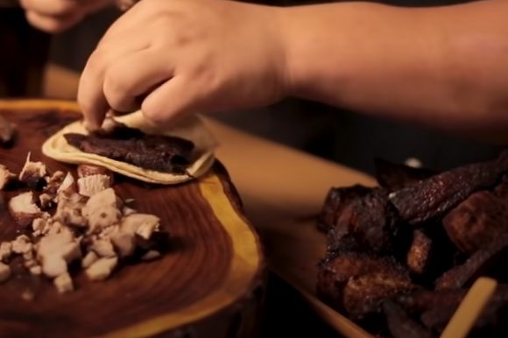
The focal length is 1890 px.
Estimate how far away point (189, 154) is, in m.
1.458
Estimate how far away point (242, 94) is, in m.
1.397
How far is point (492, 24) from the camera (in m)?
1.429
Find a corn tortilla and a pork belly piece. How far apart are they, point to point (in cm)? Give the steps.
Corn tortilla: pixel (132, 171), depth ~ 143.4 cm
Pork belly piece: pixel (463, 184), depth ~ 141.3 cm
Difference across the image ~ 24.7 cm
Depth difference = 143.4 - 141.3 = 2.1 cm
Straight-line distance = sqrt(difference across the image**2 + depth difference**2) = sqrt(24.7**2 + 2.1**2) = 24.8 cm
